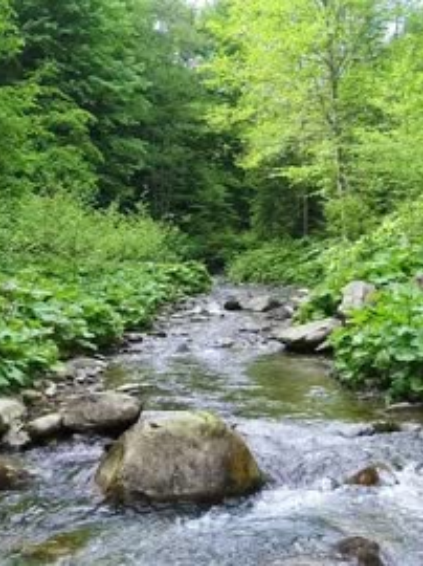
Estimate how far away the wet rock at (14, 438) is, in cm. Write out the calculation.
Edges: (3, 445), (22, 426)
Actual size ≈ 20.7 cm
Apparent size = √((22 − 3)² + (445 − 426)²) = 27 px
Focal length ≈ 740 px
Distance = focal length × actual size ÷ apparent size = 740 × 20.7 ÷ 27 = 567.3 cm
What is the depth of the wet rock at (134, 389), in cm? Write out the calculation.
Edges: (115, 389), (153, 387)
Actual size ≈ 38.7 cm
Apparent size = √((153 − 115)² + (389 − 387)²) = 38 px
Distance = focal length × actual size ÷ apparent size = 740 × 38.7 ÷ 38 = 753.6 cm
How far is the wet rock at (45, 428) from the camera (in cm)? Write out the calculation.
Edges: (24, 428), (62, 417)
Actual size ≈ 31.4 cm
Apparent size = √((62 − 24)² + (428 − 417)²) = 40 px
Distance = focal length × actual size ÷ apparent size = 740 × 31.4 ÷ 40 = 580.9 cm
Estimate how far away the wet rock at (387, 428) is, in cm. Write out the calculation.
Edges: (370, 427), (401, 427)
Actual size ≈ 24.8 cm
Apparent size = 401 − 370 = 31 px
Distance = focal length × actual size ÷ apparent size = 740 × 24.8 ÷ 31 = 592.0 cm
